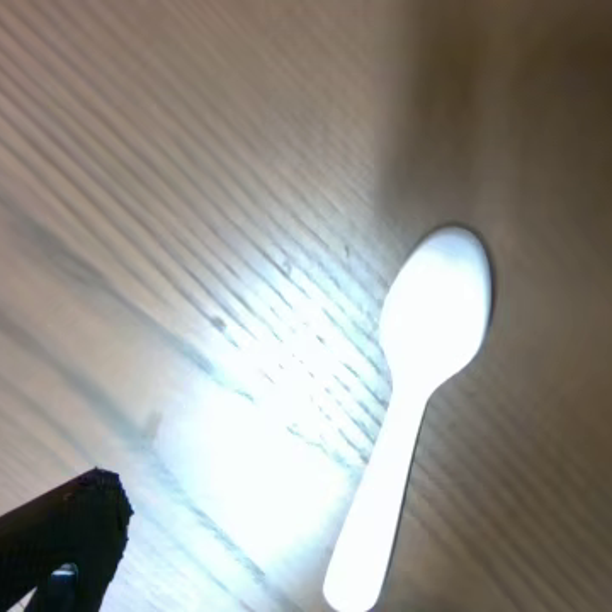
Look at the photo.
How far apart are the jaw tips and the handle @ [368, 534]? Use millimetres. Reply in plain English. Measured from the fingertips, the handle @ [368, 534] is 130 millimetres away.
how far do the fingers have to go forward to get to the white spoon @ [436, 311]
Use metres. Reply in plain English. Measured along the approach axis, the fingertips are short of the white spoon @ [436, 311] by 0.091 metres.
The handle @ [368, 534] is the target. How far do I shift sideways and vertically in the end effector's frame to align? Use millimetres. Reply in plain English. To center the handle @ [368, 534] on the tool axis, the gripper moves 3 millimetres left and 101 millimetres down.
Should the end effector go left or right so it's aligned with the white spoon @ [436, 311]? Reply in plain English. Compared with the jaws, the white spoon @ [436, 311] is off to the right.
